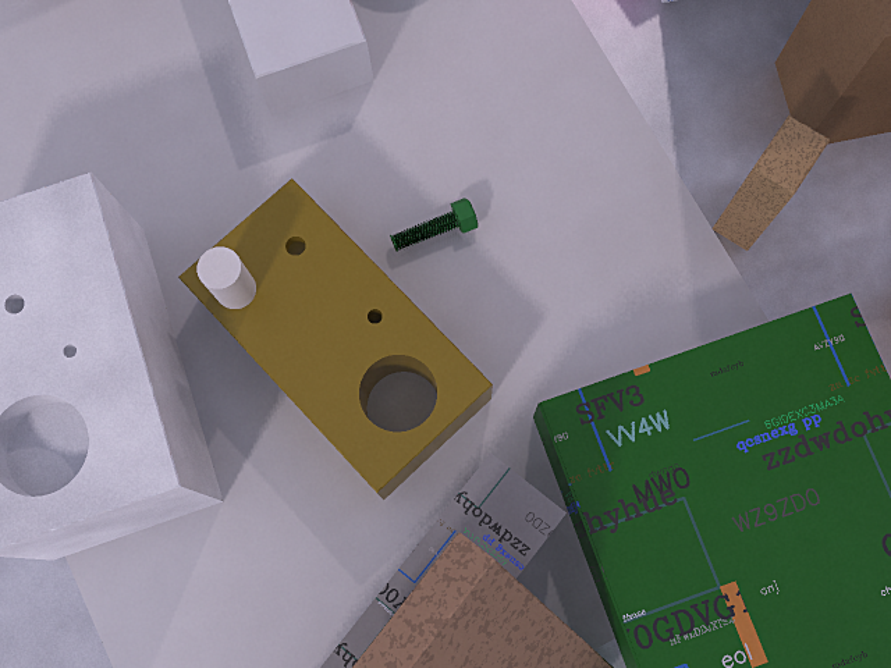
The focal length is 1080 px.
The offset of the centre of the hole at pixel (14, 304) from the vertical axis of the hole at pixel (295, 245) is 0.10 metres.
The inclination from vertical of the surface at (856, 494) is 90°.
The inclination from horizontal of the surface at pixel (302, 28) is 0°.
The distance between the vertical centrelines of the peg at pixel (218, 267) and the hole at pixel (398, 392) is 0.08 metres.
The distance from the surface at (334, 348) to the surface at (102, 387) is 0.09 metres.
